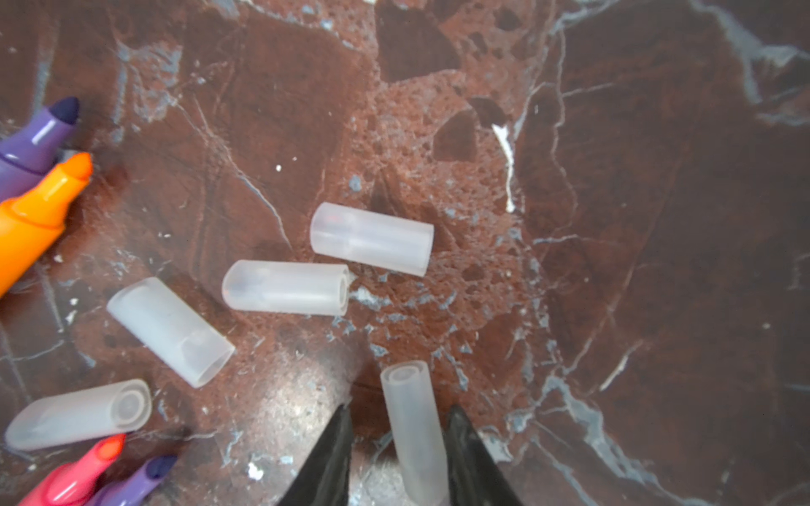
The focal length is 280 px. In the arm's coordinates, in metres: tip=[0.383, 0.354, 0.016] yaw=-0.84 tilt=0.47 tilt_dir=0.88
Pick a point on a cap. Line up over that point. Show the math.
Cap: pixel (414, 421)
Going straight down, the gripper lands at: (391, 416)
Offset right in the picture ≈ 0.008 m
Offset up in the picture ≈ -0.002 m
Picture right, in the arm's axes = (cos(yaw), sin(yaw)) = (cos(-0.84), sin(-0.84)) = (0.667, -0.745)
Picture up, in the arm's axes = (-sin(yaw), cos(yaw)) = (0.745, 0.667)
Move = offset right × picture right + offset up × picture up = 0.008 × (0.667, -0.745) + (-0.002) × (0.745, 0.667) = (0.004, -0.007) m
New position = tip + move = (0.383, 0.354) + (0.004, -0.007) = (0.387, 0.347) m
Distance to move = √(0.004² + (-0.007)²) = 0.008 m
Lined up before the move (within 0.02 m)? 0.008 < 0.02, so yes
